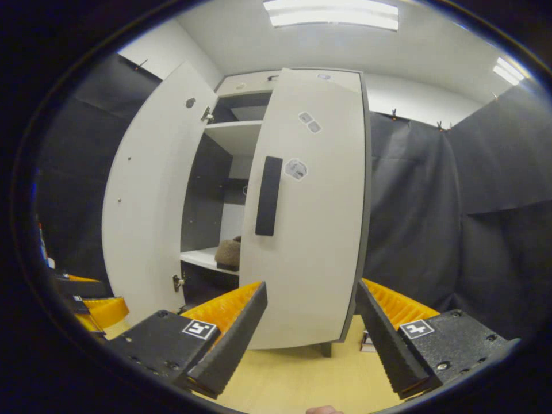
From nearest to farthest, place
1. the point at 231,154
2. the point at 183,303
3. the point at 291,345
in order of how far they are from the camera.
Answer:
the point at 291,345 → the point at 183,303 → the point at 231,154

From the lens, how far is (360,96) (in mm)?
414

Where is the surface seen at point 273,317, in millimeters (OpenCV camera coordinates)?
(-17, 295, 367)

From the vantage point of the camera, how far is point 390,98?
37.17 inches

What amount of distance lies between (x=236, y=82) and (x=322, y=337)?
0.967m

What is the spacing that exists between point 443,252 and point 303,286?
916mm

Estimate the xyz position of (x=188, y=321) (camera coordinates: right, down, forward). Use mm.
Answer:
(-51, 68, 73)

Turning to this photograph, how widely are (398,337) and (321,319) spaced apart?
38.8 cm

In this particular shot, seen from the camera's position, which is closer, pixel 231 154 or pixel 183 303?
pixel 183 303

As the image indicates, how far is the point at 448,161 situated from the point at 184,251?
1.432 metres

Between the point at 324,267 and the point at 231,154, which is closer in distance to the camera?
the point at 324,267

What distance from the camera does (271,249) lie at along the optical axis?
38.0cm

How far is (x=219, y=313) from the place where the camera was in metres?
0.095

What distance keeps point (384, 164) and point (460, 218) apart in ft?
1.985

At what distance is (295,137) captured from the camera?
39.8 centimetres

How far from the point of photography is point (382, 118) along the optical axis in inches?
35.38

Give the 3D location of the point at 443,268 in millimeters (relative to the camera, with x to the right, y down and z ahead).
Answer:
(924, 404, 660)

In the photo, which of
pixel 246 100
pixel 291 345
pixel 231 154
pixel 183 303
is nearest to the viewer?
pixel 291 345

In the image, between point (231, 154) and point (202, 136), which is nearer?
point (202, 136)

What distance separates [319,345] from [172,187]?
714 mm

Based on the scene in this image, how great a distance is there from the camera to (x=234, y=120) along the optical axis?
690 mm

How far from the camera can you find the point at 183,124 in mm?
426

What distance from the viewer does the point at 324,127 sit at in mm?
399
